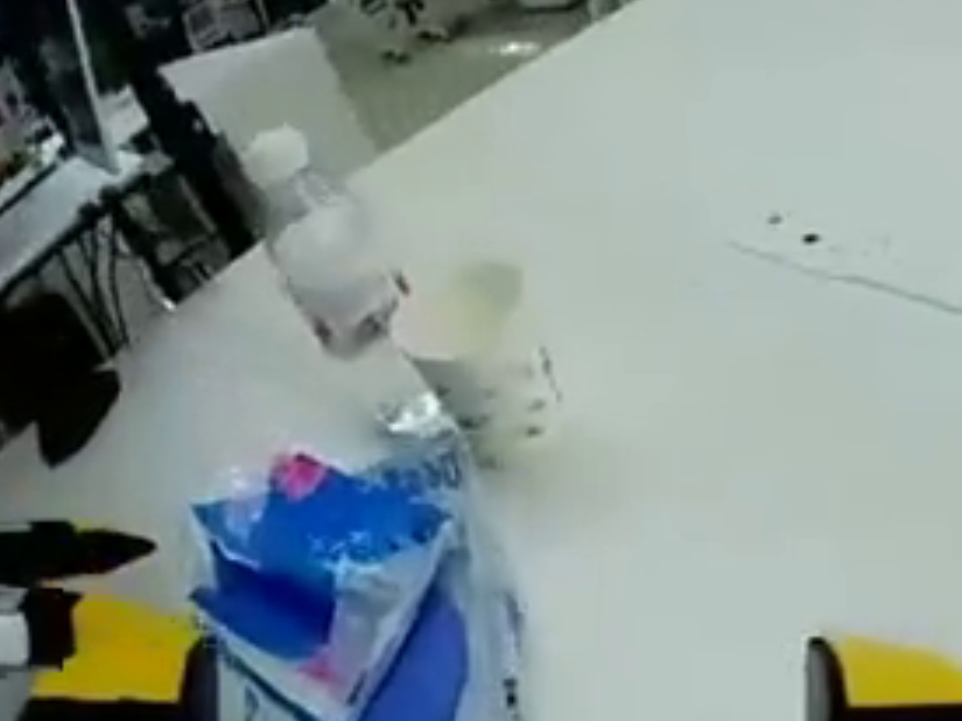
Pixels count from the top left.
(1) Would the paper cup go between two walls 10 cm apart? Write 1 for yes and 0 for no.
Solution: 1
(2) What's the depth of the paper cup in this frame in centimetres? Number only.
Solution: 31.5
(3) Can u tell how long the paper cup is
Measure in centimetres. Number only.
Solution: 8.5
